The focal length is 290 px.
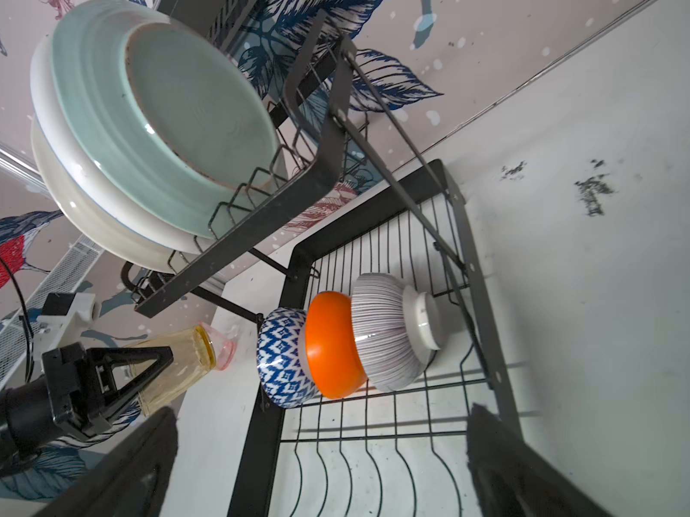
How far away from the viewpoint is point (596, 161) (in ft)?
1.035

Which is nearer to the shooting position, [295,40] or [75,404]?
[75,404]

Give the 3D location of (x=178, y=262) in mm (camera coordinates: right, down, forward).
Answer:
(-142, 3, 236)

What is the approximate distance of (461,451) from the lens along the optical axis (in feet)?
0.853

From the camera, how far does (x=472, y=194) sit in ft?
1.318

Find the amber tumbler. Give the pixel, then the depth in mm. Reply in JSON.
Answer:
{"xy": [187, 358], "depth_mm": 348}

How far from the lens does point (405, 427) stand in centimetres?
30.0

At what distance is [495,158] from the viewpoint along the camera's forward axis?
406 mm

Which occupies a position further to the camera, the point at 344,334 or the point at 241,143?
the point at 344,334

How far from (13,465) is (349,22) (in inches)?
24.29

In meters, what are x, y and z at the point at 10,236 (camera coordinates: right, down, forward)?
(-0.725, -0.044, 0.567)

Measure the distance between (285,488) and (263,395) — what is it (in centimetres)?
10.8

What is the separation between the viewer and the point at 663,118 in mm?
294

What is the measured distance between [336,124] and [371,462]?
1.002 ft

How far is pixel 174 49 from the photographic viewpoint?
0.701ft

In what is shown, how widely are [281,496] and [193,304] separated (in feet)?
2.075

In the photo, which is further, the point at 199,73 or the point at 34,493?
the point at 34,493

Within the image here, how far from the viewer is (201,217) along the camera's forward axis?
0.653ft
